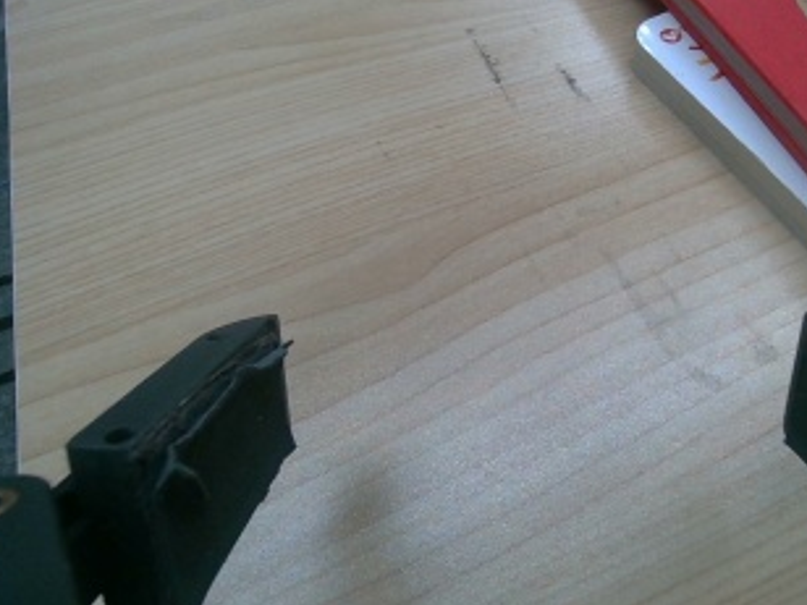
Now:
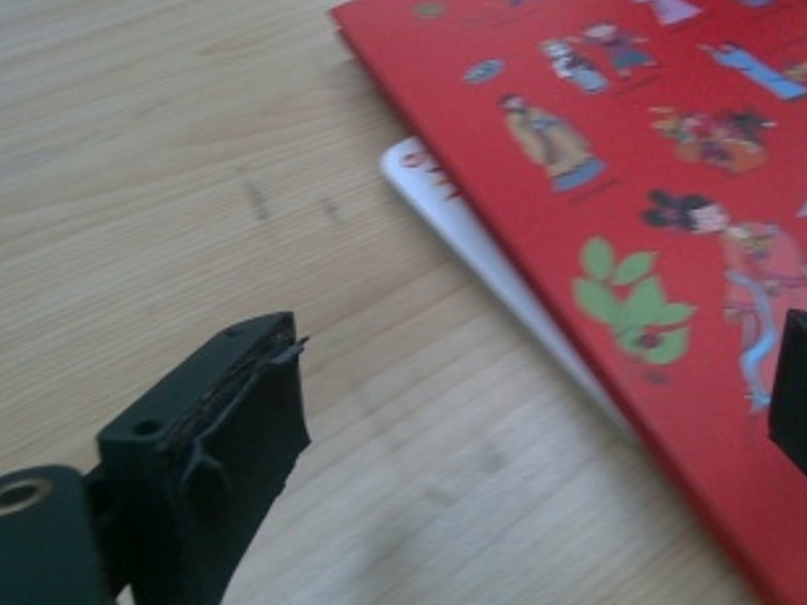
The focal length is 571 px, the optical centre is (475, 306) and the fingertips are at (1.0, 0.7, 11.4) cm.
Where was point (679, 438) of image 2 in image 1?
out of view
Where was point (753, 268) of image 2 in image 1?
out of view
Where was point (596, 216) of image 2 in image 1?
out of view
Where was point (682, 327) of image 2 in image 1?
out of view
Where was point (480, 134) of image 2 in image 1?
[765, 11]
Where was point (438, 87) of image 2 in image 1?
out of view
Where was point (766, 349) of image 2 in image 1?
out of view
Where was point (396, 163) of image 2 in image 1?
[654, 38]
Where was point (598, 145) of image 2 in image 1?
out of view
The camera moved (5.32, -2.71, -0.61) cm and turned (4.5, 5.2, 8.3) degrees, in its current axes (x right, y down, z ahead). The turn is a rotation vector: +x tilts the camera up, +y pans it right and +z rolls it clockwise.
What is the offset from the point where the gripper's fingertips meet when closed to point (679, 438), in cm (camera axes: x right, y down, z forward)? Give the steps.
In image 1: out of view, so can't triangulate
Estimated depth ≈ 12.5 cm
Right of the camera = (x - centre x) * depth / focal length = (679 - 475) * 12.5 / 571 = 4.5 cm
Down from the camera = (y - centre y) * depth / focal length = (438 - 306) * 12.5 / 571 = 2.9 cm
Offset = (right, down, depth) - fingertips = (4.5, 2.9, 12.5) - (1.0, 0.7, 11.4) = (3.5, 2.2, 1.1) cm
Between the fingers? no
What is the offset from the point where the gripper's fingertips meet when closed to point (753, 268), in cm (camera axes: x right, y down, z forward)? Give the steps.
In image 1: out of view, so can't triangulate
Estimated depth ≈ 14.7 cm
Right of the camera = (x - centre x) * depth / focal length = (753 - 475) * 14.7 / 571 = 7.2 cm
Down from the camera = (y - centre y) * depth / focal length = (268 - 306) * 14.7 / 571 = -1.0 cm
Offset = (right, down, depth) - fingertips = (7.2, -1.0, 14.7) - (1.0, 0.7, 11.4) = (6.2, -1.7, 3.3) cm
Between the fingers? no
